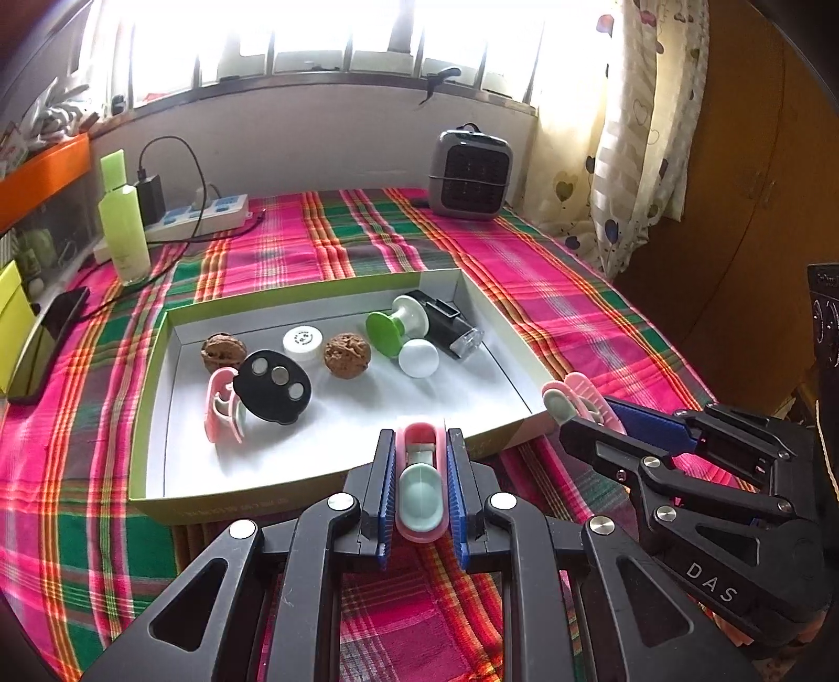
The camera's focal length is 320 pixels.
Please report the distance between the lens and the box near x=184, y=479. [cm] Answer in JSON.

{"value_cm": 13.7}

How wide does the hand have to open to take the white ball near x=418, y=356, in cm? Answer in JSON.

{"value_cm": 2.6}

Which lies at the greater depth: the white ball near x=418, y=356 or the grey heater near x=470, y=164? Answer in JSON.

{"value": "grey heater"}

